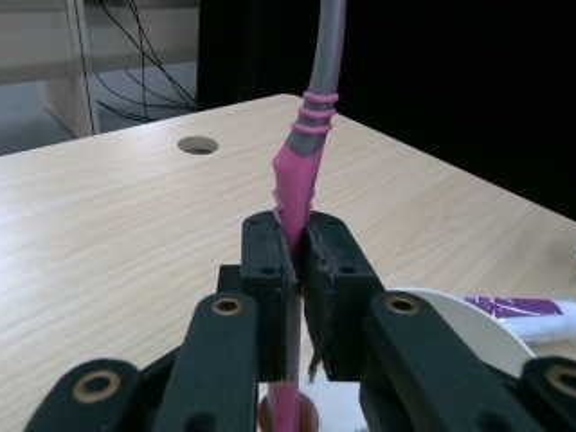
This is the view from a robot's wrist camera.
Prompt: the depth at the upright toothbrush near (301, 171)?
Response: 0.093 m, roughly.

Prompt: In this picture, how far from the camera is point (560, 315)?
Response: That's 0.286 m.

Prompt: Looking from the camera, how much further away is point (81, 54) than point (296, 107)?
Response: Point (81, 54) is 0.688 m farther back.

